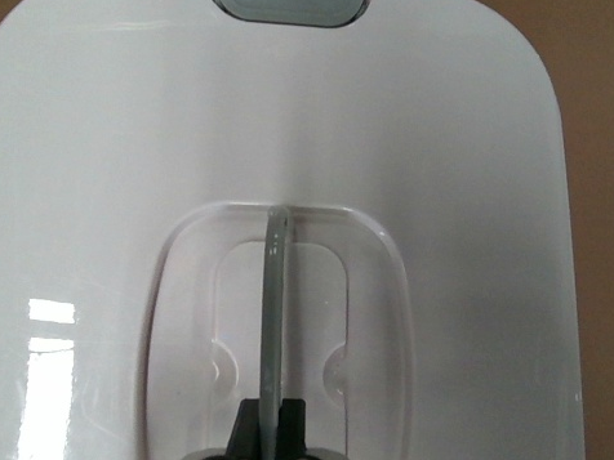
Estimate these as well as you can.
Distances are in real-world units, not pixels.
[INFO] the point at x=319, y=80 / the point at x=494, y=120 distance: 0.08 m
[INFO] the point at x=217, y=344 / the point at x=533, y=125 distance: 0.17 m
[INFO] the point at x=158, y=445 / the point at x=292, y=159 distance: 0.13 m
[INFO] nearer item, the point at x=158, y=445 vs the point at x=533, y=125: the point at x=158, y=445
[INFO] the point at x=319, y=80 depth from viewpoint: 0.22 m
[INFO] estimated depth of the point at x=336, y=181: 0.21 m
